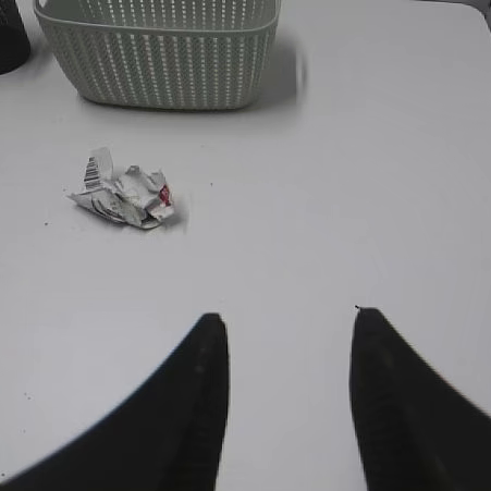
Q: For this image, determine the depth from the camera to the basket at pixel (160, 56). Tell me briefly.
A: Maybe 44.8 cm.
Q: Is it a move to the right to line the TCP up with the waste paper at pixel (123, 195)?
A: Nope.
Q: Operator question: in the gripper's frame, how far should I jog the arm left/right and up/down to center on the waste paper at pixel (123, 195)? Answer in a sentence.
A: Go 12.4 cm left and 6.4 cm down.
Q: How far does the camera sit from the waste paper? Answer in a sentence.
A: It's about 40.8 cm away.
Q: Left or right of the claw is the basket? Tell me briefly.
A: Left, I think.
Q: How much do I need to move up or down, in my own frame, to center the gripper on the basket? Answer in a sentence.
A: I'd say 2.8 cm up.
